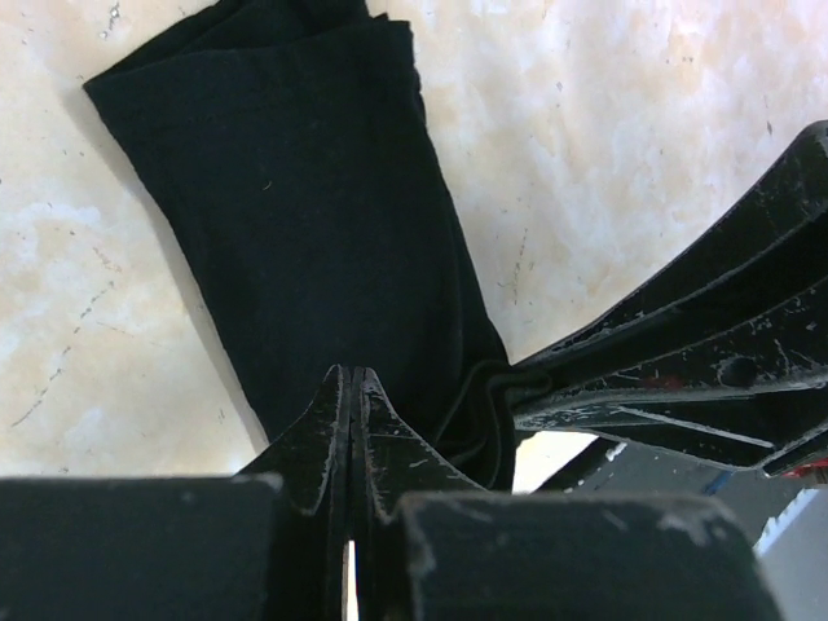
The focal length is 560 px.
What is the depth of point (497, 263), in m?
0.231
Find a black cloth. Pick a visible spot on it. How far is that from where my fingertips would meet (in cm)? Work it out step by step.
Where the fingertips would meet: at (352, 383), depth ≈ 14.9 cm
Black cloth: at (260, 106), depth ≈ 17.4 cm
Forward = object depth - fingertip depth = 17.4 - 14.9 = 2.5 cm
Right of the fingertips ≈ -2.9 cm
Down from the fingertips ≈ -8.3 cm
Total distance = sqrt(forward^2 + right^2 + down^2) = sqrt(2.5^2 + (-2.9)^2 + (-8.3)^2) = 9.1 cm
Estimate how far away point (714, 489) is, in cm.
30.0
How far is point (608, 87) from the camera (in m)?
0.251
